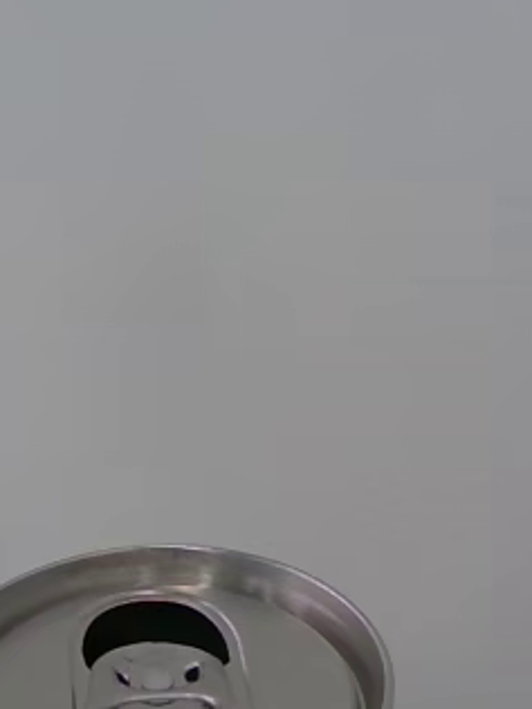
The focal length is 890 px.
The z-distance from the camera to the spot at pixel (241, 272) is 0.230 m.
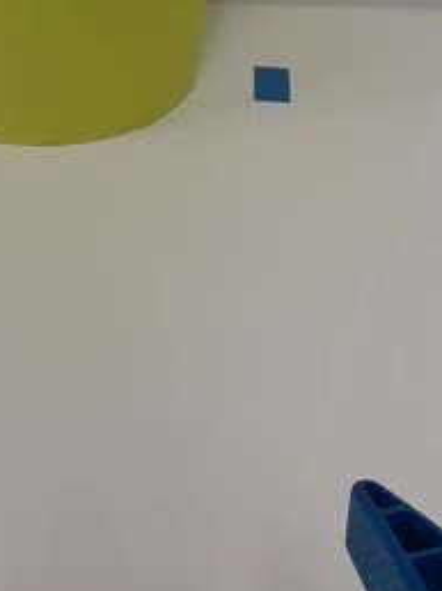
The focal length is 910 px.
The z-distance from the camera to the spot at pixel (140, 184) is 0.407 m.
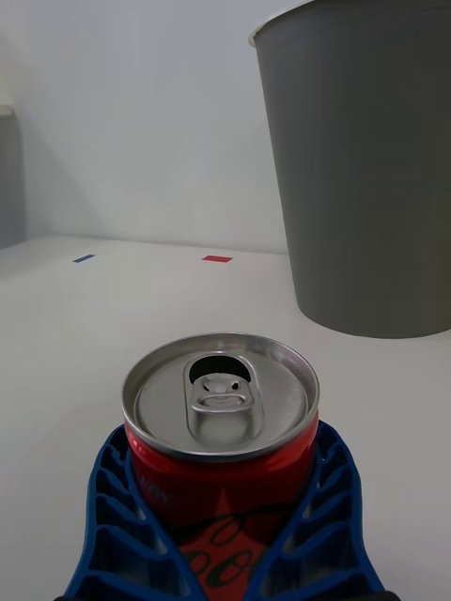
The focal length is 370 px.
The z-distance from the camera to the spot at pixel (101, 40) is 0.546 m.
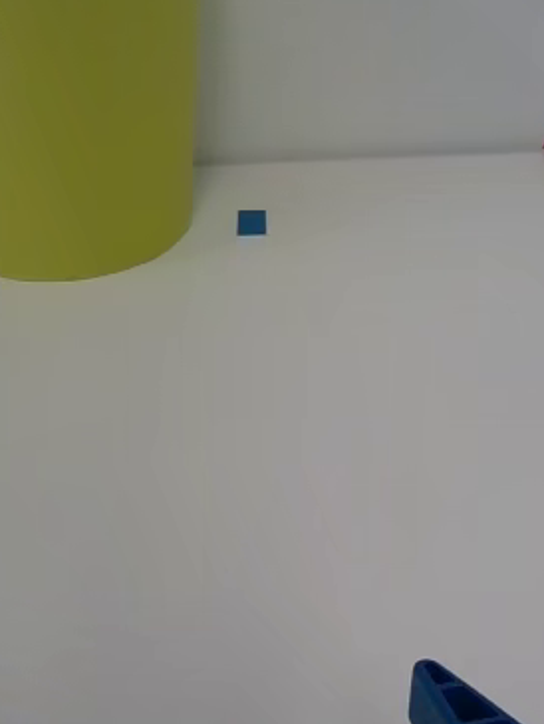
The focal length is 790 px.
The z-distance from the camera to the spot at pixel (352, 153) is 0.623 m.
